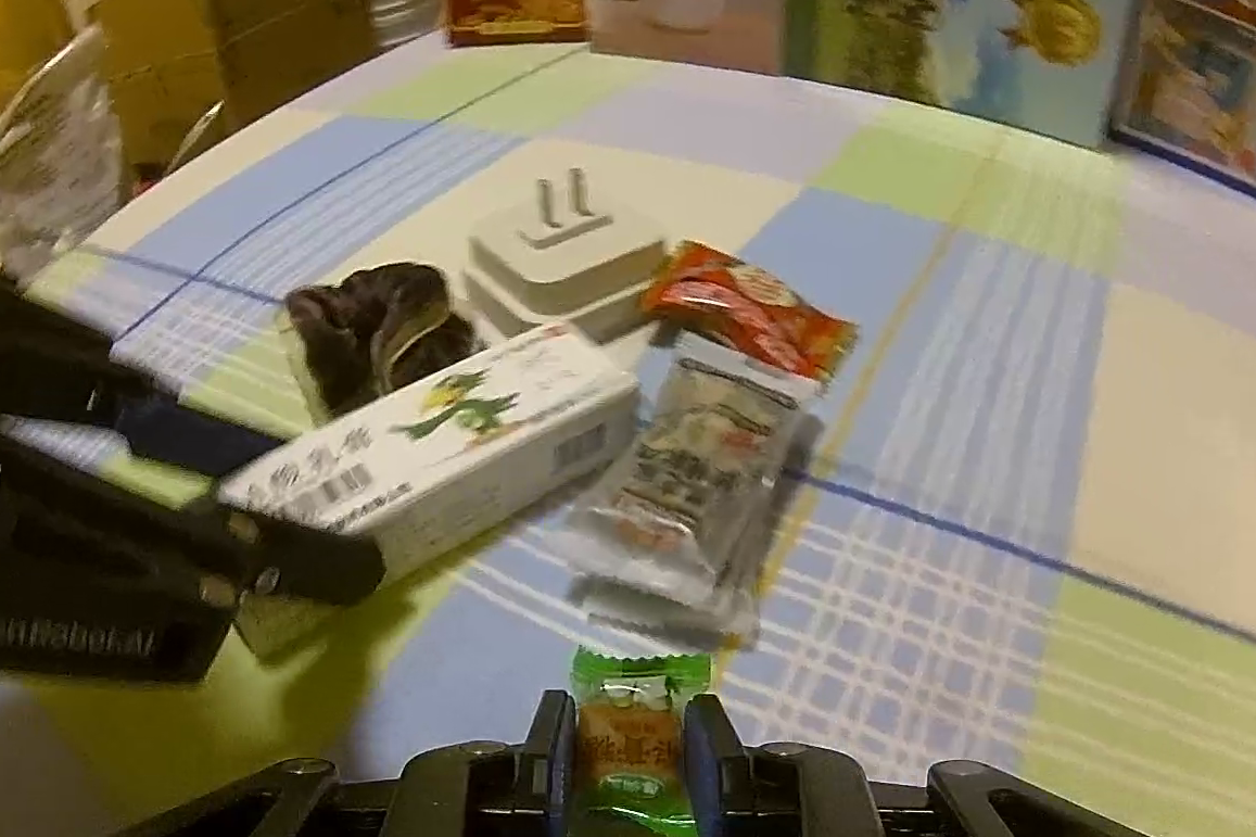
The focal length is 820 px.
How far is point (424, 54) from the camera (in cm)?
51.1
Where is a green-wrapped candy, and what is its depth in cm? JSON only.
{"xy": [635, 744], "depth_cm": 13.7}
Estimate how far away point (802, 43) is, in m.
0.43
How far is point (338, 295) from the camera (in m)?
0.25
